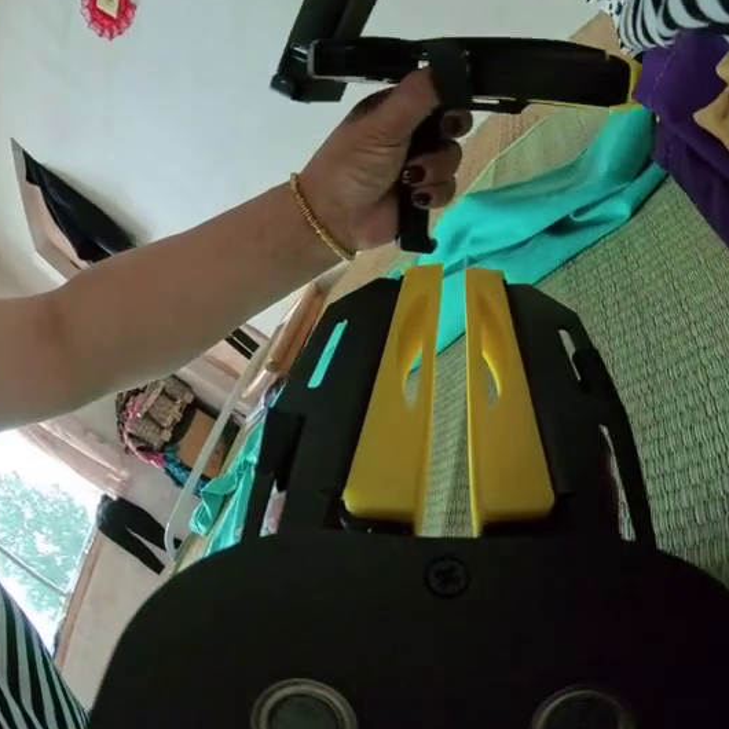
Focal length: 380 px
- Not the pixel distance, the real one: how far is the surface at (139, 475) from the surface at (233, 158) in mm? Answer in JSON.
- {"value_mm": 3438}
- Find the depth of the surface at (655, 399). [mm] Answer in JSON.
- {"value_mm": 150}
- Pick the nearer of the surface at (233, 158) and the surface at (139, 475). Answer in JSON.
- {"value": "surface at (233, 158)"}
- Tell me the distance from the camera to the surface at (340, 249). [mm] Answer in JSON.
- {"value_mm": 238}
- Which of the surface at (702, 424) or the surface at (121, 410) is the shorter distance from the camera? Answer in JSON.
- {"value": "surface at (702, 424)"}
- Kindly provide the distance between the surface at (655, 399) and the surface at (702, 424). [mm] Answer in JSON.
- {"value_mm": 30}
- What's the z-distance of the surface at (543, 169) from the camera in mm? Answer in JSON.
- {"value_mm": 362}
- How far off is the surface at (121, 410) from the surface at (543, 169) in mm? Answer in JSON.
- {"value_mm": 3663}
